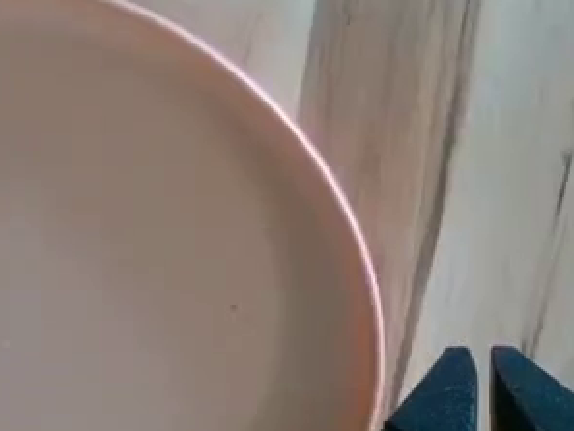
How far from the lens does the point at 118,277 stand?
19.8 centimetres

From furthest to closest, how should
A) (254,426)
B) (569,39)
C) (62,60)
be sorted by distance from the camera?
1. (254,426)
2. (62,60)
3. (569,39)

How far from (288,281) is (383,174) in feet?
0.140

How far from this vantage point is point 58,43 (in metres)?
0.182

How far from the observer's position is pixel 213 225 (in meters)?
0.188

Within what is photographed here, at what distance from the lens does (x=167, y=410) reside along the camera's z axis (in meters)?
0.208

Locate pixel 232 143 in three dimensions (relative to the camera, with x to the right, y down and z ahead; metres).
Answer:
(-0.014, -0.019, 0.180)

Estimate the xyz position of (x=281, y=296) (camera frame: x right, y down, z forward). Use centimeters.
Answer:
(-0.1, 2.4, 19.1)

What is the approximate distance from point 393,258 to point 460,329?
31 millimetres

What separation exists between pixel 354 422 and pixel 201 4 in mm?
127

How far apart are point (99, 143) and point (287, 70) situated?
56mm

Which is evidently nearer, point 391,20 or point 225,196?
point 391,20

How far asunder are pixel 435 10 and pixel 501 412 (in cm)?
11.4

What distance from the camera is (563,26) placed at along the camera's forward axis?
0.515 ft

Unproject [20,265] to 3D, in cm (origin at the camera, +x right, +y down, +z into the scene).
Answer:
(-7.6, 1.5, 20.2)

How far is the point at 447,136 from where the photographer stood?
170mm

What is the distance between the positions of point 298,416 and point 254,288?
4.6 cm

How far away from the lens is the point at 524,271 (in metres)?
0.176

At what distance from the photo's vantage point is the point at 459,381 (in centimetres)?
8.3

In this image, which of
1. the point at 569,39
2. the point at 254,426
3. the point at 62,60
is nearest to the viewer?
the point at 569,39

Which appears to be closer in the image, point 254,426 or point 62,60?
point 62,60

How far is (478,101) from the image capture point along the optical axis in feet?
0.544
